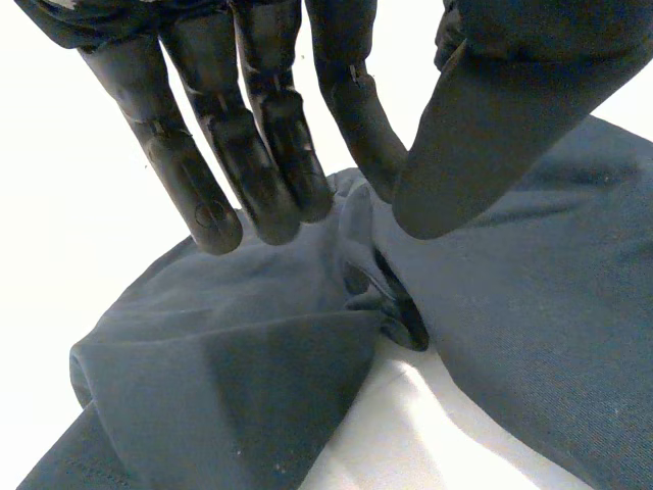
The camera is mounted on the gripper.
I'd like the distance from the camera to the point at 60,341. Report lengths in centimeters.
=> 44.6
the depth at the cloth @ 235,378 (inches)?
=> 6.8
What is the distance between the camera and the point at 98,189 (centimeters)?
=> 62.3
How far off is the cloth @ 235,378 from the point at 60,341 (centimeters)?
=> 38.1
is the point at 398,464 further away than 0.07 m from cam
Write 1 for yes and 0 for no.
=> 1
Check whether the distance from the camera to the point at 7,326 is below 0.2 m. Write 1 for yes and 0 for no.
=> 0
